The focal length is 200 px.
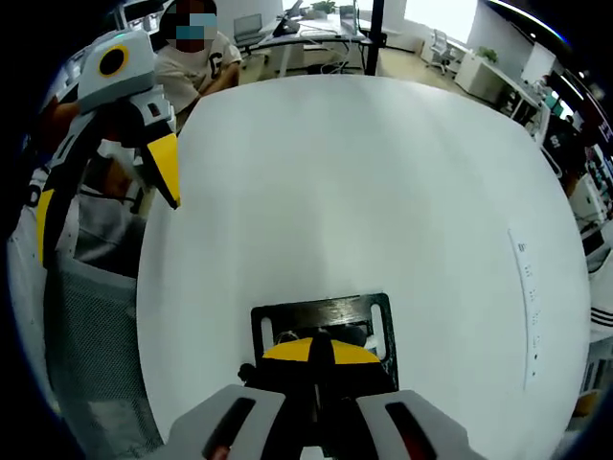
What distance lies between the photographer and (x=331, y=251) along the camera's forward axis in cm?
21.2

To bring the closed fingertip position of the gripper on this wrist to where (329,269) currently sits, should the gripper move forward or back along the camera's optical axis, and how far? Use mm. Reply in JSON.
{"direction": "forward", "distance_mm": 80}

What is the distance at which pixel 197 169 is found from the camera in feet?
0.848

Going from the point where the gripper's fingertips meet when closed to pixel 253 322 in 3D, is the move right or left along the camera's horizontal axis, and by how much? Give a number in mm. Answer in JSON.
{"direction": "left", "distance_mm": 67}

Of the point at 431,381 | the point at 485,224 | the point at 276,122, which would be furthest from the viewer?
the point at 276,122

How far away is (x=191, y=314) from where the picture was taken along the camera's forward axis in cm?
18.6

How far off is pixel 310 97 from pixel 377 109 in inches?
5.15

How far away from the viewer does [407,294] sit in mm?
195

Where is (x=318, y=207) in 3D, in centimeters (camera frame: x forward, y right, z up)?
(23.0, 0.1, 4.1)

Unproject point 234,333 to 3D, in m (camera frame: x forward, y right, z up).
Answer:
(0.181, -0.085, -0.093)

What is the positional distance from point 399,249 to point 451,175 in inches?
6.57

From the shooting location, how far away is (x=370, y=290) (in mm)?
198

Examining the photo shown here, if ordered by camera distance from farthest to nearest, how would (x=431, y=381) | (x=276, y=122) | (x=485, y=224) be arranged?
1. (x=276, y=122)
2. (x=485, y=224)
3. (x=431, y=381)

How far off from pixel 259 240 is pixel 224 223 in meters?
0.052

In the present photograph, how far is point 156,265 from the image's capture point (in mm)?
205

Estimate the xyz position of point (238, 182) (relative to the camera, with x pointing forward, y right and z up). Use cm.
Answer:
(24.5, -10.5, 8.0)

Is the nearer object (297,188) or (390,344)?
(390,344)

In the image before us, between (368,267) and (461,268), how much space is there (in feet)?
0.407

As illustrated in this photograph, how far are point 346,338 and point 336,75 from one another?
1.738 ft

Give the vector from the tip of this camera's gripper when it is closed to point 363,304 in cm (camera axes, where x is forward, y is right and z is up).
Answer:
(2.6, 3.2, 1.4)

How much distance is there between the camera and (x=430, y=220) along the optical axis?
0.226 metres

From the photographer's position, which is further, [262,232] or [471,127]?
[471,127]

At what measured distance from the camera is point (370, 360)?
0.081 meters

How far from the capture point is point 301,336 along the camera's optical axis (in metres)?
0.141

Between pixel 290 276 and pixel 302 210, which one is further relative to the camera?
pixel 302 210

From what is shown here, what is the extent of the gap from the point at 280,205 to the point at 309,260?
7.5 centimetres

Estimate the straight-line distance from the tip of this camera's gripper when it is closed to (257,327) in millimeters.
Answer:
86
